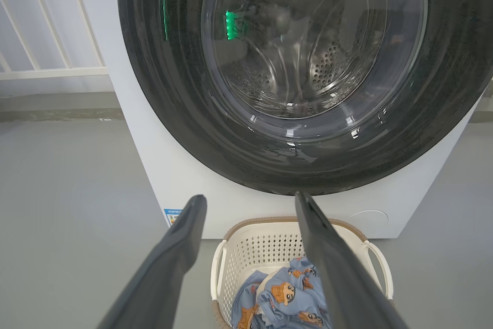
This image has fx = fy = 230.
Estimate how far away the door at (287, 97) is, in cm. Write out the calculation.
True size ≈ 43.4 cm
Opposite edges: (146, 97), (478, 97)
Apparent size = 478 - 146 = 332 px
Depth = focal length * true size / apparent size = 230 * 43.4 / 332 = 30.1 cm
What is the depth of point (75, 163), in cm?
79.2
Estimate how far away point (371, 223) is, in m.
0.509
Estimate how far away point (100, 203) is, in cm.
65.0
